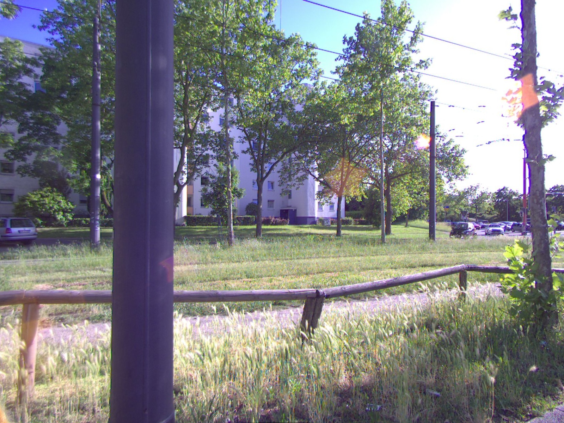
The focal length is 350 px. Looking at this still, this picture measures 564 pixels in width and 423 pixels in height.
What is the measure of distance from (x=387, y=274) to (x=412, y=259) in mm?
3165

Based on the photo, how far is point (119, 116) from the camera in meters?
1.78

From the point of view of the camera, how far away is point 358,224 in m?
48.2

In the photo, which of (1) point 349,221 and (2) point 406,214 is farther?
(2) point 406,214

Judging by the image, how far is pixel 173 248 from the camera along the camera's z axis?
37.1ft

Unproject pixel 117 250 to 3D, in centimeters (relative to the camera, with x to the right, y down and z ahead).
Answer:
(-600, 137, 1262)

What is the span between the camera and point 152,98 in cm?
188

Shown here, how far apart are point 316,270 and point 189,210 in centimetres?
3916

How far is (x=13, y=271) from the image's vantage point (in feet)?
26.7

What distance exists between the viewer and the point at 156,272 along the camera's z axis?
25.7ft

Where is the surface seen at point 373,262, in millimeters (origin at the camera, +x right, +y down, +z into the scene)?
(2770, 1465, 10462)

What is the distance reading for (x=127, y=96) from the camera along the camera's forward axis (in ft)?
5.95

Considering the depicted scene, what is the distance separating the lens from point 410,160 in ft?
97.2

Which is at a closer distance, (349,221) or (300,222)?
(300,222)

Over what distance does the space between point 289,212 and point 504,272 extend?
156ft

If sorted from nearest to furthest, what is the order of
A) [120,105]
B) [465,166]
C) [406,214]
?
[120,105], [465,166], [406,214]

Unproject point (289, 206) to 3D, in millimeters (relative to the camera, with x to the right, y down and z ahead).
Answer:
(1139, -722, 52132)

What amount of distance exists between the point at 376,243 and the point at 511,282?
1087cm

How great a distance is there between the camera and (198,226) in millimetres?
33525

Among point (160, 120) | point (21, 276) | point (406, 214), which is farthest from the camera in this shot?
point (406, 214)

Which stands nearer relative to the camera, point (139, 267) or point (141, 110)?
point (141, 110)

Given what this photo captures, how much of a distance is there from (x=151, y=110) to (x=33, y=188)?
1675 inches

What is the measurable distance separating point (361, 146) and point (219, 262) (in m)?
28.6
